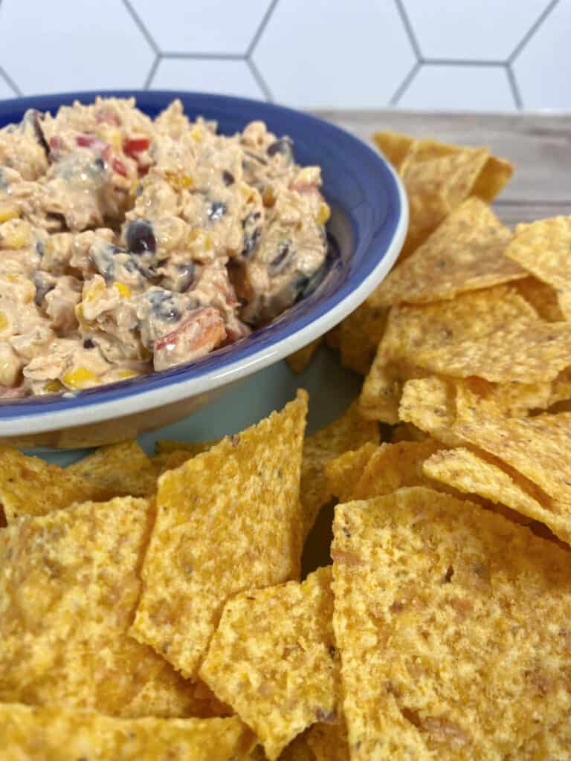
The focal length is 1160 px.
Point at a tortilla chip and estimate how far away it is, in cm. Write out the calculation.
Location: (221, 535)
Opposite edges: (157, 652), (304, 391)
Span in pixels = sqrt((304 - 157)^2 + (652 - 391)^2) = 300 px
Real span ≈ 6.0 cm
Distance = focal length * real span / span in pixels = 1160 * 6.0 / 300 = 23.2 cm
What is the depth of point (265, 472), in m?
0.24
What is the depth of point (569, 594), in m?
0.23
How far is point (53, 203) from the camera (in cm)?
25.3
